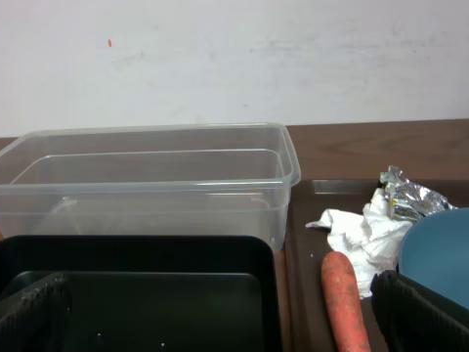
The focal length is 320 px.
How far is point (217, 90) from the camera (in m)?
0.582
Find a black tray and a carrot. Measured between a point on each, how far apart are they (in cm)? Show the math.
Black tray: pixel (174, 293), depth ≈ 29.1 cm
Carrot: pixel (341, 294), depth ≈ 25.2 cm
Difference in the image plane ≈ 14.0 cm
Depth difference = 29.1 − 25.2 = 3.9 cm
Straight-line distance = √(difference in the image plane² + depth difference²) = √(14.0² + 3.9²) = 14.5 cm
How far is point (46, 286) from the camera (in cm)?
8.3
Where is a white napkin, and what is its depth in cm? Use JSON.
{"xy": [364, 236], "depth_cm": 31.8}
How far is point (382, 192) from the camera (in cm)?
36.5
